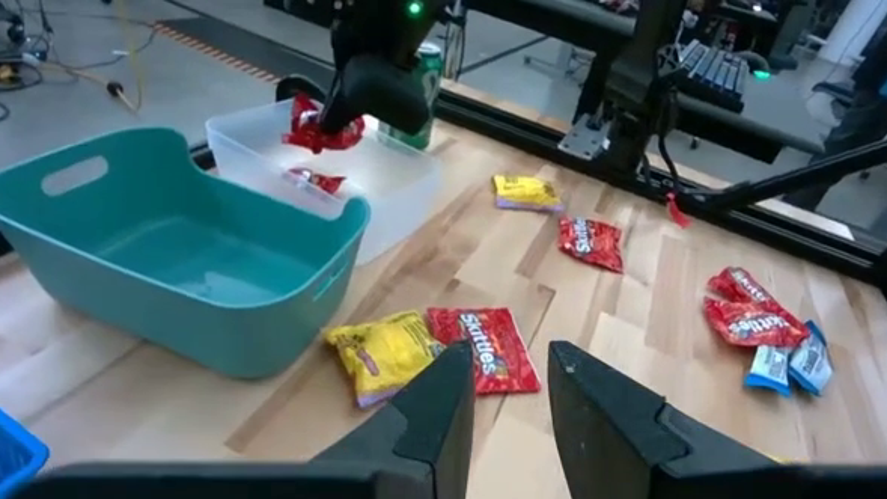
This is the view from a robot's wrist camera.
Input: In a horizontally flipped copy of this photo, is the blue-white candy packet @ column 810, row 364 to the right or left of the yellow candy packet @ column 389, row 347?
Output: left
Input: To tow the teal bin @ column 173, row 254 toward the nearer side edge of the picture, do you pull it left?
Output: yes
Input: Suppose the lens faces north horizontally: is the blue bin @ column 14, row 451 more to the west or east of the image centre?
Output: west
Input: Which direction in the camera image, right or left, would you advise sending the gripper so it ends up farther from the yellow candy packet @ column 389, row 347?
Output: right
